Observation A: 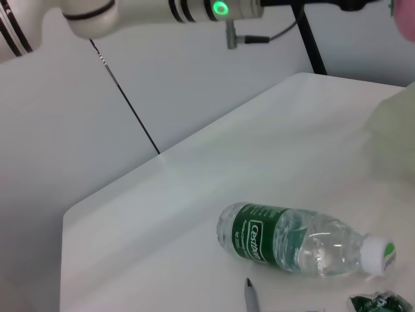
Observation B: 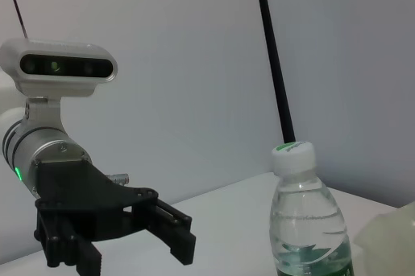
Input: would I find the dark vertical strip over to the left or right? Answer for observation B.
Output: right
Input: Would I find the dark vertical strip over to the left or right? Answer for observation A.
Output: left
